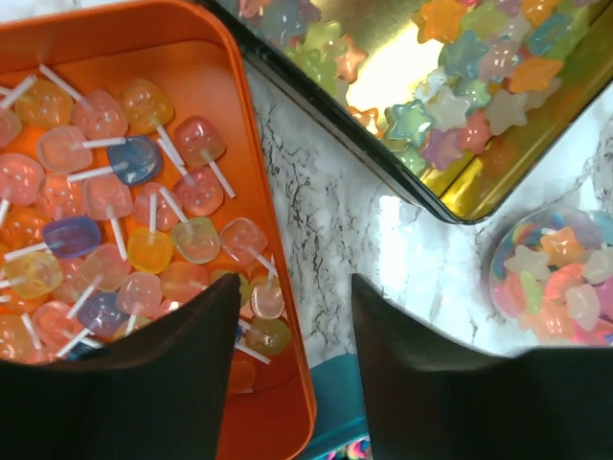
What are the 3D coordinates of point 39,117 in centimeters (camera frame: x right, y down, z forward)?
(-11.9, -5.2, 16.4)

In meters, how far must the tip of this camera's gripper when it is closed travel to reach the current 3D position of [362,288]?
0.036

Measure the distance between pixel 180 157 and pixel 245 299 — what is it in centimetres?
7.8

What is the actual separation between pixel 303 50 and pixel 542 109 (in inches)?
4.40

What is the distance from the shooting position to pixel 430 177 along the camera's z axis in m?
0.189

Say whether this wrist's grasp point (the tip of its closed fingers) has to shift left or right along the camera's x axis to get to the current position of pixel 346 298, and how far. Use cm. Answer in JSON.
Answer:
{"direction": "right", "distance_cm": 2.7}

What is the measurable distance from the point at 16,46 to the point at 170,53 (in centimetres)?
5.7

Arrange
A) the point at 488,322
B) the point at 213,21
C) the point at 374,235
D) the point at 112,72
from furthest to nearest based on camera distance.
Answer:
the point at 488,322
the point at 374,235
the point at 112,72
the point at 213,21

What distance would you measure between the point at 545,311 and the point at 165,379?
6.97 inches

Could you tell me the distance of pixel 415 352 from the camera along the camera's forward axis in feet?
0.240

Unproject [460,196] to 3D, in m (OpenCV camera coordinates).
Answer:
(0.074, -0.018, 0.182)

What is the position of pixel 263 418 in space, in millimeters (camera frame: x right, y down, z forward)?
(-23, 92, 187)

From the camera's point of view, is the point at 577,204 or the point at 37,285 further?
the point at 577,204

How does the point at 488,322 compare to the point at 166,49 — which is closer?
the point at 166,49

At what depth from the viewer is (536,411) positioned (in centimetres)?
3.2

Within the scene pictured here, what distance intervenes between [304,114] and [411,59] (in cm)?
5.7

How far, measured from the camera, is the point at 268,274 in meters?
0.194

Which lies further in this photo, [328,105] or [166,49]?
[166,49]

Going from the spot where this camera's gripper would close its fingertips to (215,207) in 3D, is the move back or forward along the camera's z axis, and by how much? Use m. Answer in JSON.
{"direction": "forward", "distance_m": 0.034}

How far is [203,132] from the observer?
17.4cm

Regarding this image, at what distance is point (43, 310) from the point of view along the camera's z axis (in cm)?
18.2

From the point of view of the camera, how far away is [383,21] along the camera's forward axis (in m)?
0.172

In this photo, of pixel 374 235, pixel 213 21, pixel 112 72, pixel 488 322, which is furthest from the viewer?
pixel 488 322

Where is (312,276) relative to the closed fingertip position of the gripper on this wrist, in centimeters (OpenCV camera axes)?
(0.8, 0.4, 5.5)

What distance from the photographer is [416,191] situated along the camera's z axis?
151 mm

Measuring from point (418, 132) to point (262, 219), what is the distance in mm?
87

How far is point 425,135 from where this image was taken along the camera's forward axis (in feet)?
0.600
